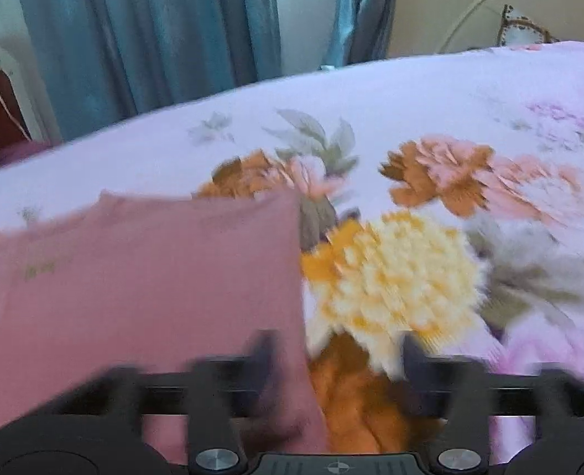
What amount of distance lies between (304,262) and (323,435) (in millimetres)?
120

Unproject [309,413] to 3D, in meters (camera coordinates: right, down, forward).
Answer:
(0.006, 0.078, 0.173)

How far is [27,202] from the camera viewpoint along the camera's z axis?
0.41 meters

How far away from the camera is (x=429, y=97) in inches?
16.39

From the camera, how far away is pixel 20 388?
0.21 m

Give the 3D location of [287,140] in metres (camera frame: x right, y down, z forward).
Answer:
(-0.005, -0.092, 0.387)

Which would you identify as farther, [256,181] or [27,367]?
[256,181]

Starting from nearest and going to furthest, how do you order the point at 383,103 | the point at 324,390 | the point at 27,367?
the point at 324,390 < the point at 27,367 < the point at 383,103

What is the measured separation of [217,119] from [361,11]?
882 mm

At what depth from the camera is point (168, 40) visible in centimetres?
114.2

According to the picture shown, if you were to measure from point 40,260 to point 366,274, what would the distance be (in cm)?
27.1

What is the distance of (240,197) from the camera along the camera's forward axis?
324 mm

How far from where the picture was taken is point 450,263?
23.5cm

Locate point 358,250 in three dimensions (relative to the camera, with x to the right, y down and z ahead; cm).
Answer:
(4.2, 0.8, 26.1)

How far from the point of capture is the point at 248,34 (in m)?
1.13

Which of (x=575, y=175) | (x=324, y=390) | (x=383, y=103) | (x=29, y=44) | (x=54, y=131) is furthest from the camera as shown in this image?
(x=54, y=131)

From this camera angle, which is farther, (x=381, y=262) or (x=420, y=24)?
(x=420, y=24)

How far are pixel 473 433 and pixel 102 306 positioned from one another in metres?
0.25

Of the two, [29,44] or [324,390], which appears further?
[29,44]

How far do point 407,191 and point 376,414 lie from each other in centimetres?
17.6

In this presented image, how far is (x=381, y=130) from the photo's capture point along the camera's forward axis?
0.37 m

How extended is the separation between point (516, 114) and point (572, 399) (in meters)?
0.38

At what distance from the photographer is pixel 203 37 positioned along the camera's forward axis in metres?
1.16
